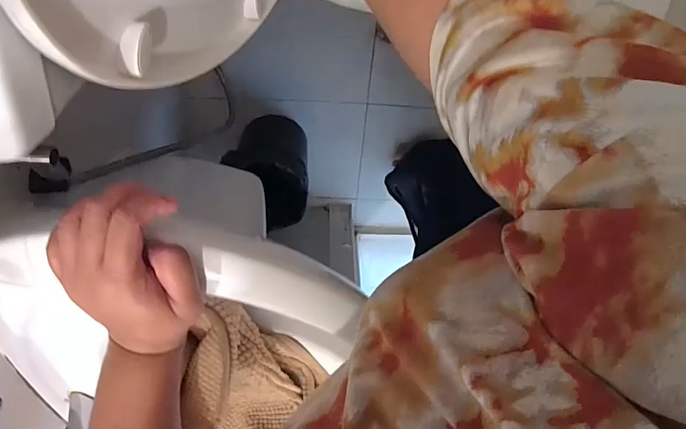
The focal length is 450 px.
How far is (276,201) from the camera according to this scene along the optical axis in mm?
906

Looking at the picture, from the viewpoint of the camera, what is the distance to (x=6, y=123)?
21.2cm

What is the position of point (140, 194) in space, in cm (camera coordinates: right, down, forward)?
(-12.6, -1.1, 26.0)

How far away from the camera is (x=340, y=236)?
3.846 feet

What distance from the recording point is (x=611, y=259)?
0.397ft

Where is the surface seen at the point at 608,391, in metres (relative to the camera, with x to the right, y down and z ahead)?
(0.078, 0.054, 0.109)

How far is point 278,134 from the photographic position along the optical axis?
1.12 meters

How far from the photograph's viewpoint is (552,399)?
126 mm

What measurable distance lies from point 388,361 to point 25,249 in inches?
10.89

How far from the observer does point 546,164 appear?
0.532 feet

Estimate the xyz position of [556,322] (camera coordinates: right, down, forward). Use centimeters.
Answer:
(7.1, 3.7, 13.6)

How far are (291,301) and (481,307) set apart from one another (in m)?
0.15

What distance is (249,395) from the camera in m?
0.57

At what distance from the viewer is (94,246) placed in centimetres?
24.0
